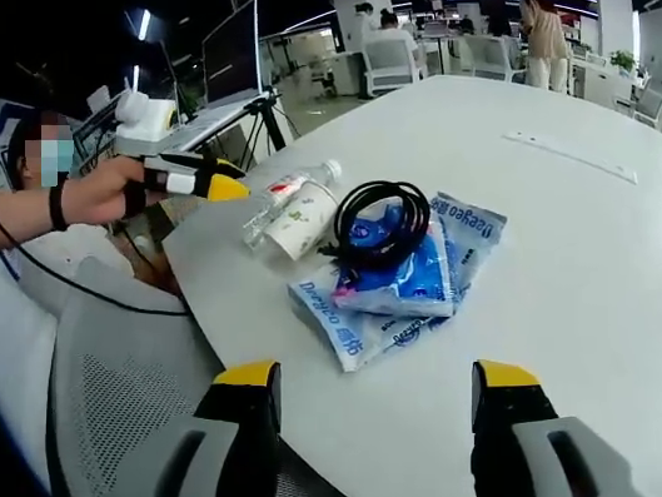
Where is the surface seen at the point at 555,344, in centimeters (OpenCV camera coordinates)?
(18.1, 8.3, 14.9)

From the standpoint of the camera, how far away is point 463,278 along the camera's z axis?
219 mm

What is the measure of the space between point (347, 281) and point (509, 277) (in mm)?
159

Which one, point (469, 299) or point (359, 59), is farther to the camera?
point (359, 59)

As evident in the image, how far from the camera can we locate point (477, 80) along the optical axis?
29.69 inches

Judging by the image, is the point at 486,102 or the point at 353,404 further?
the point at 486,102

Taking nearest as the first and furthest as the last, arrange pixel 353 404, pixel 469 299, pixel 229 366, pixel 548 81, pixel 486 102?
pixel 353 404 < pixel 469 299 < pixel 229 366 < pixel 486 102 < pixel 548 81

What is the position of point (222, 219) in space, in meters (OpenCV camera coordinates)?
(-0.197, -0.050, 0.445)

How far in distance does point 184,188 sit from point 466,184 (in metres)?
0.354

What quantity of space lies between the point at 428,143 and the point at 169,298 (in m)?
0.495

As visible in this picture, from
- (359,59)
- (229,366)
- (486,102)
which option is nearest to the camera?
(229,366)

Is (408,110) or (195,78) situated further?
(195,78)

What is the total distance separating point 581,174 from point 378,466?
477mm

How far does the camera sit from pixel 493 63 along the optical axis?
5.701 ft

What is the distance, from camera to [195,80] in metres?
3.305

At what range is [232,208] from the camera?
1.522 feet

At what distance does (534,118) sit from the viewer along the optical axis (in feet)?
1.422

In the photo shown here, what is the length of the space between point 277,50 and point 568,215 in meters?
5.371

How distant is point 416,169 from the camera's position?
38.3cm

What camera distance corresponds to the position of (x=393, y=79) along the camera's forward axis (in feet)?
6.539

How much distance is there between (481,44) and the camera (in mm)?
1677

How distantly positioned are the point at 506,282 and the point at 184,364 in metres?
0.340

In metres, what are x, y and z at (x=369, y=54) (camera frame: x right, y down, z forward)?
(0.288, -1.782, 1.933)
